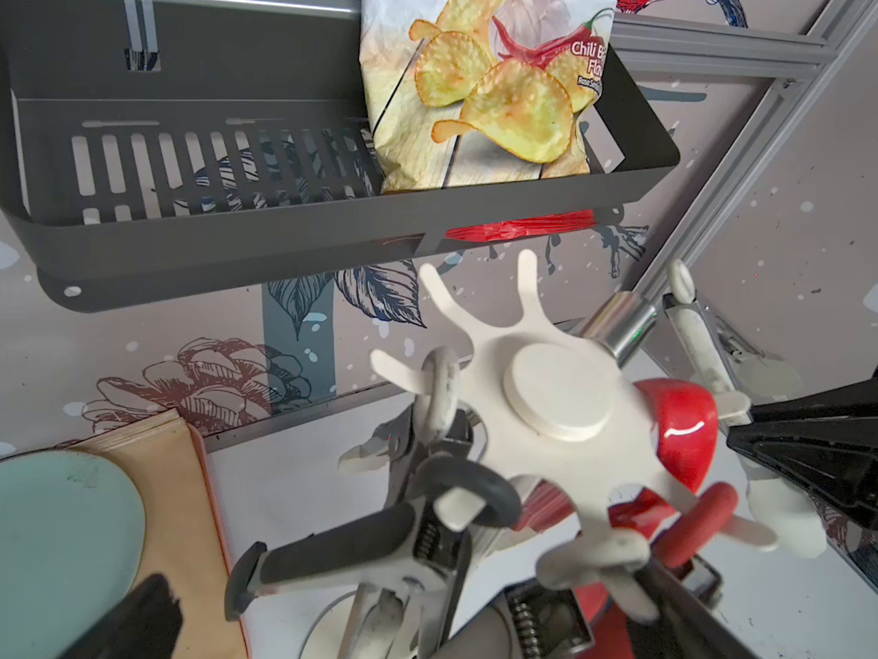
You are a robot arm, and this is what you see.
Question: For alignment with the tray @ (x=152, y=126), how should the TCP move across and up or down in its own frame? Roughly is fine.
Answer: left: 14 centimetres / up: 7 centimetres

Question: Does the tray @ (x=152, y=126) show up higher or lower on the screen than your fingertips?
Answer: higher

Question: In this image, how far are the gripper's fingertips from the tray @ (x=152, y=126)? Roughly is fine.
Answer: around 27 centimetres

